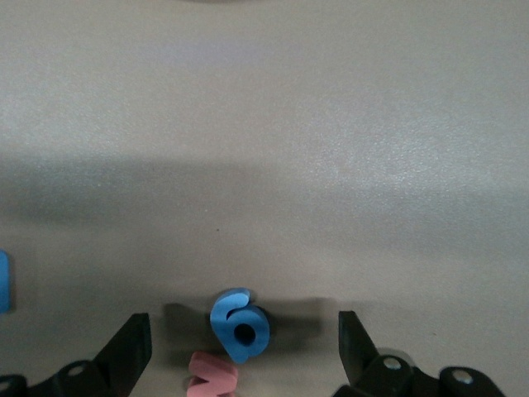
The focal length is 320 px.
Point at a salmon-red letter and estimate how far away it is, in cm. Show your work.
Location: (211, 376)
Opposite edges: (191, 374), (237, 374)
Apparent span = 237 - 191 = 46 px
Real span ≈ 2.2 cm
Depth = focal length × real span / apparent span = 320 × 2.2 / 46 = 15.3 cm
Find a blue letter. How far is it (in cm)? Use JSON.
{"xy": [240, 325], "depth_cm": 15.7}
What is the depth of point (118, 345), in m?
0.119
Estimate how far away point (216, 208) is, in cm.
15.6
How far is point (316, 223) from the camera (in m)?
0.157
